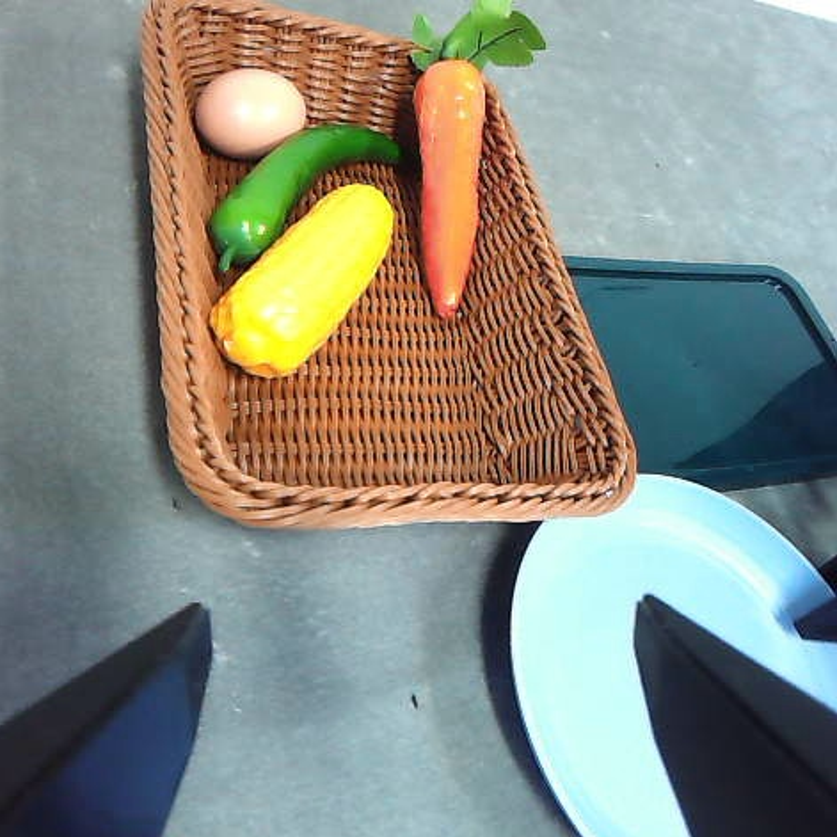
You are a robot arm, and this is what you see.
- The arm nudges the carrot directly toward the yellow corn. In which image direction does the carrot move, left or right?
- Left
- In a copy of this image mirrored left-to-right, is the carrot to the right or left of the yellow corn?
- Left
- To set a cup down right next to the flat black tray near (715, 365), which side of the image should it go on, left or right?
- Right
- If I flick the green pepper near (279, 176) sideways toward whichever left-or-right border of the image is farthest, does it go left or right?
- Right
